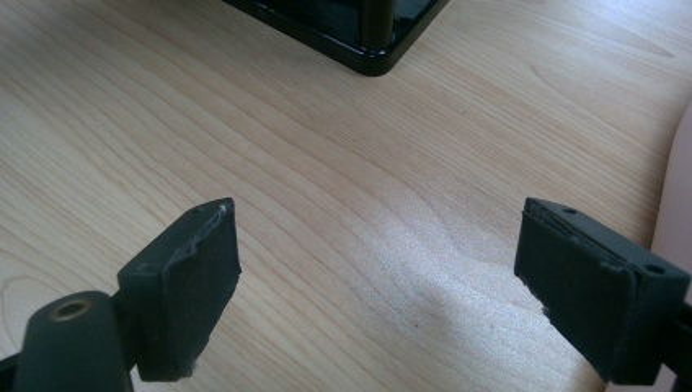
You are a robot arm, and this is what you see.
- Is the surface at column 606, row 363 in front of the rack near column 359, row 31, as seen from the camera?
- yes
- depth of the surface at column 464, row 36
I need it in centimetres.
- About 20 cm.
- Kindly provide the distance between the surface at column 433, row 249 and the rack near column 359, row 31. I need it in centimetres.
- About 11 cm.
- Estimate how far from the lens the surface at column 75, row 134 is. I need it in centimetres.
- The camera is 18 cm from the surface at column 75, row 134.
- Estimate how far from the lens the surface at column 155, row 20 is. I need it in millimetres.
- Roughly 208 mm from the viewpoint.
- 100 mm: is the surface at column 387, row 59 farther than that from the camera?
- yes
